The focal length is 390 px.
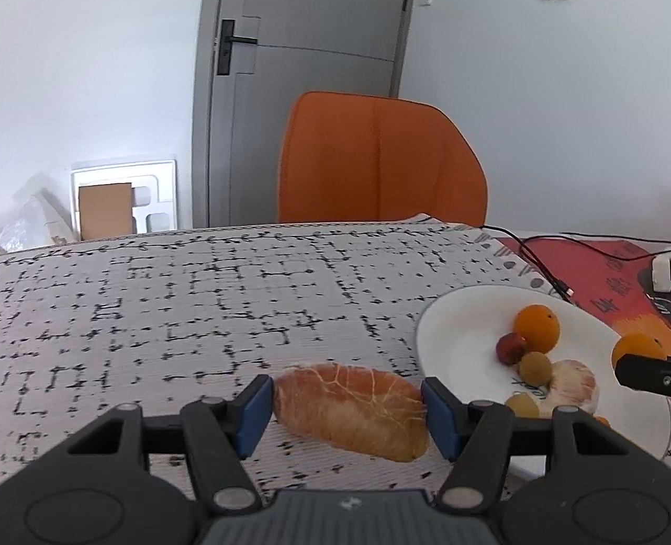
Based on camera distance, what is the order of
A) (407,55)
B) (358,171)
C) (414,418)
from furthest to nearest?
(407,55) > (358,171) > (414,418)

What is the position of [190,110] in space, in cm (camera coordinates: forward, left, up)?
(140.3, 58.6, 65.8)

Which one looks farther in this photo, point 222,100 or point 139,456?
point 222,100

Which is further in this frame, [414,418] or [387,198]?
[387,198]

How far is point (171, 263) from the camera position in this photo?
14.36 inches

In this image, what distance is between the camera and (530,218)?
102.5 cm

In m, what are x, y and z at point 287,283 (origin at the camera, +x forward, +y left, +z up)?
(0.353, 0.044, -0.010)

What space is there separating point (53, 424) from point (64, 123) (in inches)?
61.59

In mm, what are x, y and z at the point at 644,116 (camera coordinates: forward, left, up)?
(623, -693, 368)

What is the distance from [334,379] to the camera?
140mm

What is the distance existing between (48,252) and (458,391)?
0.440 m

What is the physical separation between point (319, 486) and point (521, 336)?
0.187 metres

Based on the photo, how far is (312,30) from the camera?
1386 mm

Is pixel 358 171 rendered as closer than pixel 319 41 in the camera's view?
Yes

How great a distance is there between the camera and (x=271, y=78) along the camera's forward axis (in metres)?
1.441

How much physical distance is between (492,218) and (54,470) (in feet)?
4.186

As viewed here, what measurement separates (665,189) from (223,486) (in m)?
0.943

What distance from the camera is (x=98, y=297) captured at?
0.298 m

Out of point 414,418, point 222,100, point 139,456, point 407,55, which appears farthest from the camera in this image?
point 407,55

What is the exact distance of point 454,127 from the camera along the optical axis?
80.3 cm

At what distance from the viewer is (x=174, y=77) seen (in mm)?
1311

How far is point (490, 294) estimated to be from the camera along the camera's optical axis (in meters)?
0.311

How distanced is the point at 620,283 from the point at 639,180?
0.394 meters
